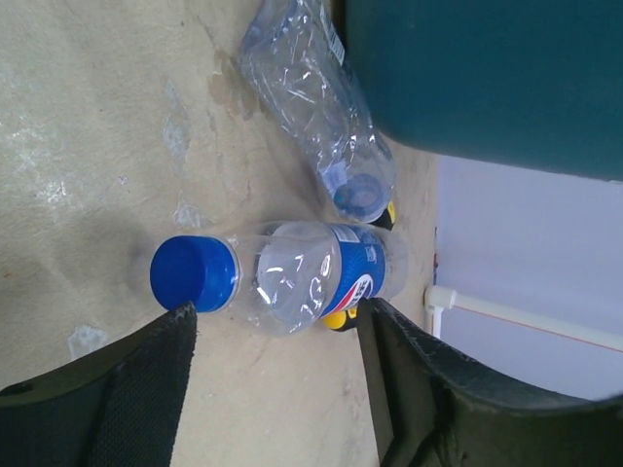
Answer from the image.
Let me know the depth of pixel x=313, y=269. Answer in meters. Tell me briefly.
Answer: About 0.196 m.
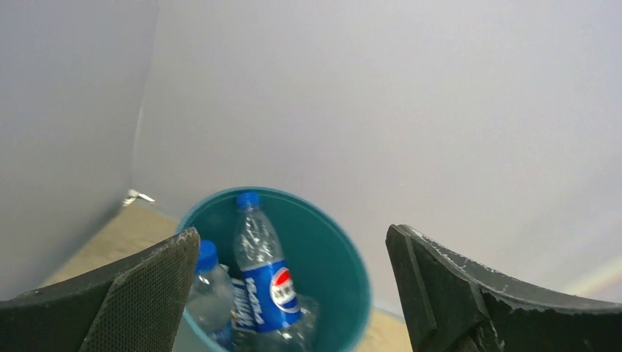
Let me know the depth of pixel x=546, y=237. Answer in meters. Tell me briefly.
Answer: About 0.582 m.
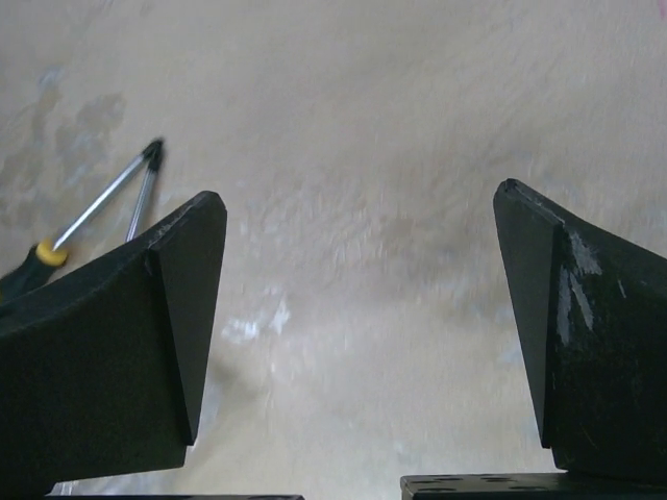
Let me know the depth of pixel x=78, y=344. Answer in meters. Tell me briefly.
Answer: About 0.078 m.
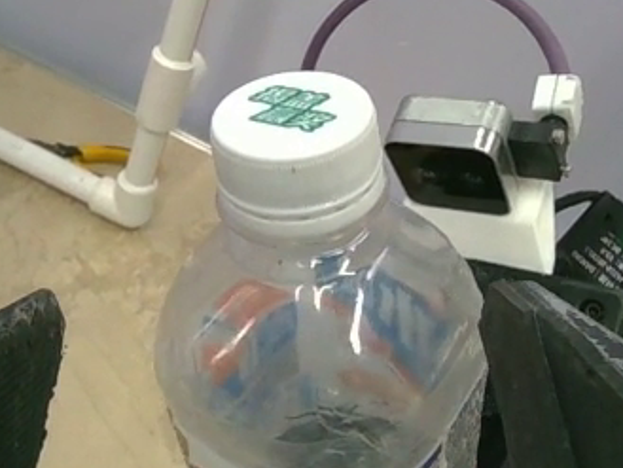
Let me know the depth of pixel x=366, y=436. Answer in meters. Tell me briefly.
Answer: About 0.148 m.
